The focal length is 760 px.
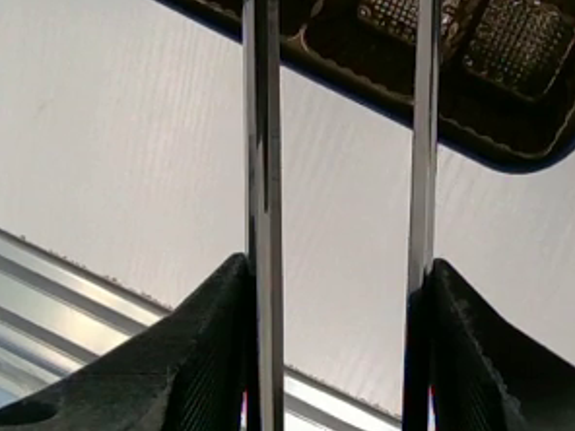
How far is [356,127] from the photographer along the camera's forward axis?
0.298m

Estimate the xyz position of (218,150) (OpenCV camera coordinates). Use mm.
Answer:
(-29, -28, 325)

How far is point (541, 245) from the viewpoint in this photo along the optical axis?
0.288 meters

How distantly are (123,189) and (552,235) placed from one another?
0.188 meters

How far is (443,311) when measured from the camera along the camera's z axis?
115 mm

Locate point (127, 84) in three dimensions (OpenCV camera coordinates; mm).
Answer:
(-68, -56, 329)

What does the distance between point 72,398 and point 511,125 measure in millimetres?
194

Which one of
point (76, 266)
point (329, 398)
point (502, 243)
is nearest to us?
point (502, 243)

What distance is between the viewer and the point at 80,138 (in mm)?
349

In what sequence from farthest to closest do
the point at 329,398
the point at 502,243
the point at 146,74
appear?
the point at 329,398, the point at 146,74, the point at 502,243

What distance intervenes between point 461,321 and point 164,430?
1.88 inches

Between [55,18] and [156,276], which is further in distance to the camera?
[156,276]

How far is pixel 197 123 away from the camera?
0.324 meters

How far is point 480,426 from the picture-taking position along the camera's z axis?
0.247 ft

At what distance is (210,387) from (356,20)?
196 millimetres

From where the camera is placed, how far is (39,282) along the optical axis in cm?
39.0

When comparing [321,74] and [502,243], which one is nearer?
[321,74]

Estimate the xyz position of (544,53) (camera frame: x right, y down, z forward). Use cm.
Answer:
(9.0, -5.7, 25.7)

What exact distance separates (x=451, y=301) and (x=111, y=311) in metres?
0.289

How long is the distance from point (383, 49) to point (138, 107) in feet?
0.395

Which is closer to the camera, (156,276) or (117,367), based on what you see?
(117,367)

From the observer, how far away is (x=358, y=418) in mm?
350

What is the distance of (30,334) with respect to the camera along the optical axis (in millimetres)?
406
